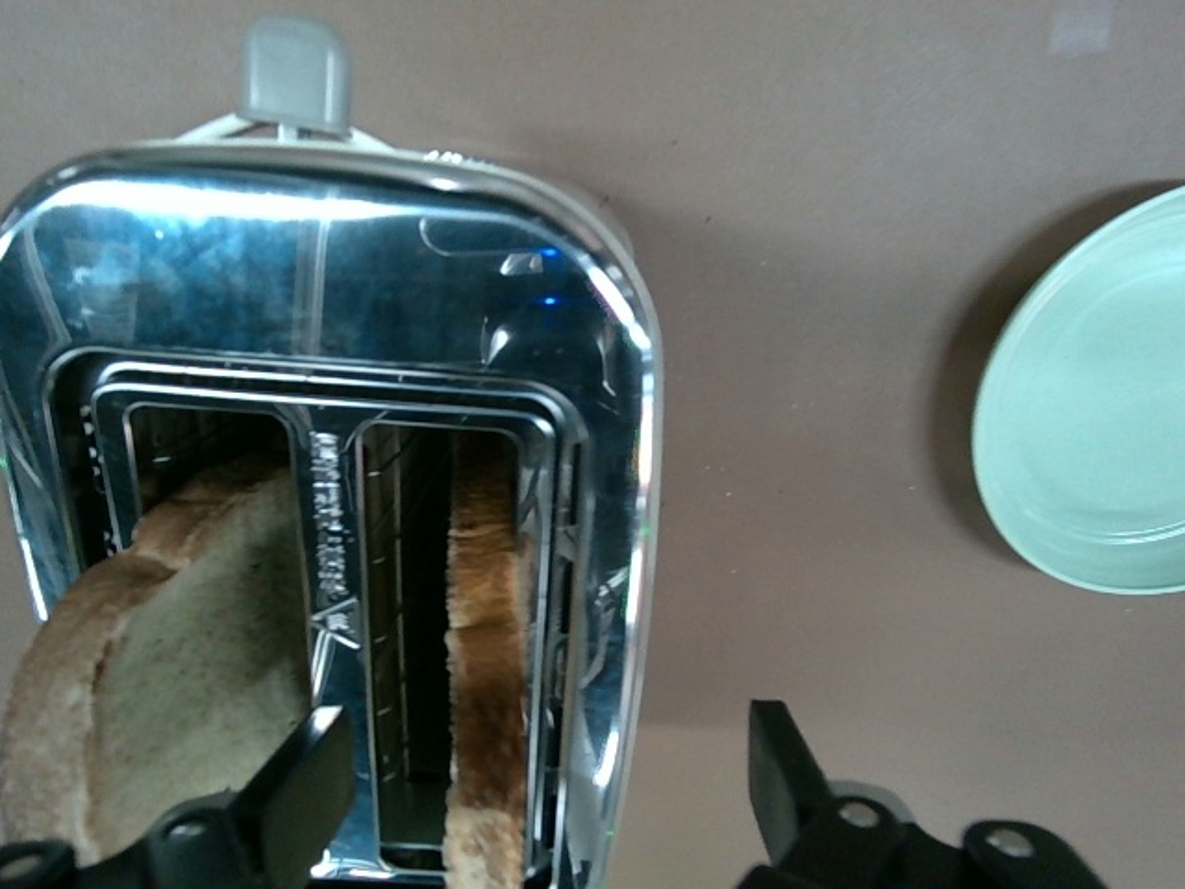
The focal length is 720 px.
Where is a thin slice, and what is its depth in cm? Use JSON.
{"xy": [486, 669], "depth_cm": 15.2}
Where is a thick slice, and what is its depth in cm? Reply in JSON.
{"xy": [169, 649], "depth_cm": 15.3}
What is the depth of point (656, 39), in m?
0.291
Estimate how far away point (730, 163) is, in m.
0.308
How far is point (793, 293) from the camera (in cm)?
32.8
